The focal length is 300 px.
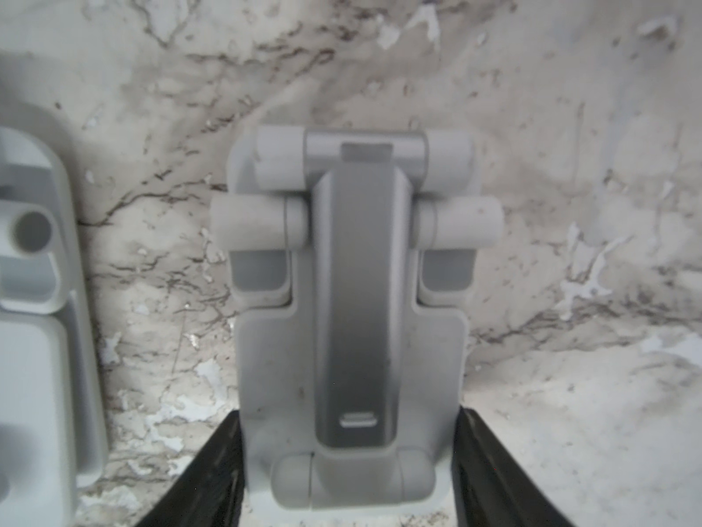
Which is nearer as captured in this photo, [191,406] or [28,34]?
[28,34]

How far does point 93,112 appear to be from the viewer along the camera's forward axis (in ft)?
0.243

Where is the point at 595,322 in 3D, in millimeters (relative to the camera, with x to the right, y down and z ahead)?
(85, 19, 105)

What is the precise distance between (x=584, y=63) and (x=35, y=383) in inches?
6.59

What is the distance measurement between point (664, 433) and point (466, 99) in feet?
0.494

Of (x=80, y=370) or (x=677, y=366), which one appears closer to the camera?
(x=80, y=370)

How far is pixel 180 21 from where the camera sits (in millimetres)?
70

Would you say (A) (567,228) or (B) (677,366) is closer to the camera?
(A) (567,228)

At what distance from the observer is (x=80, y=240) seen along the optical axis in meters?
0.083

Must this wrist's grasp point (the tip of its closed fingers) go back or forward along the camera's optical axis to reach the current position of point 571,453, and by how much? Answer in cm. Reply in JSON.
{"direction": "forward", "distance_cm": 2.8}

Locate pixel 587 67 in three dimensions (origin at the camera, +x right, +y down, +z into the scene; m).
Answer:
(0.063, -0.049, 0.080)

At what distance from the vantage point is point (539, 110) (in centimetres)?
8.2

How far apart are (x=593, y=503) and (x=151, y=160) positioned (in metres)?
0.212

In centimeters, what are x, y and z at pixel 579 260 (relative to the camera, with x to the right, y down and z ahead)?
(7.4, -0.1, 9.7)

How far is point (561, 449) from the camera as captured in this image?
122 mm

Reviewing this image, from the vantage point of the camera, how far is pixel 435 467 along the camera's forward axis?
0.278 ft

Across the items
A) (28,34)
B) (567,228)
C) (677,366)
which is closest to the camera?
(28,34)

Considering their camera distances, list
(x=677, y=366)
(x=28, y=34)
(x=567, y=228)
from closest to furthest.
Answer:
(x=28, y=34), (x=567, y=228), (x=677, y=366)

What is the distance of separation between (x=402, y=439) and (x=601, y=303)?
0.266ft

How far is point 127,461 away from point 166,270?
7.6cm

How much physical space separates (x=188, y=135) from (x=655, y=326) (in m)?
0.163

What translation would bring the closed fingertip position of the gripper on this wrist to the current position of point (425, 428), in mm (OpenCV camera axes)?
(23, -8, -13)

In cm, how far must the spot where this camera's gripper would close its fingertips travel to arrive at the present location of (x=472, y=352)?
5.0

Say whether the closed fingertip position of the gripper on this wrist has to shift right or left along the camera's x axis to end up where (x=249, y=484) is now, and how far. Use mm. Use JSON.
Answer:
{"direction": "left", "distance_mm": 24}

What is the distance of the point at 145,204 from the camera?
0.082 meters

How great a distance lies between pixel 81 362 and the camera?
86mm

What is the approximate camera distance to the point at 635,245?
97 mm
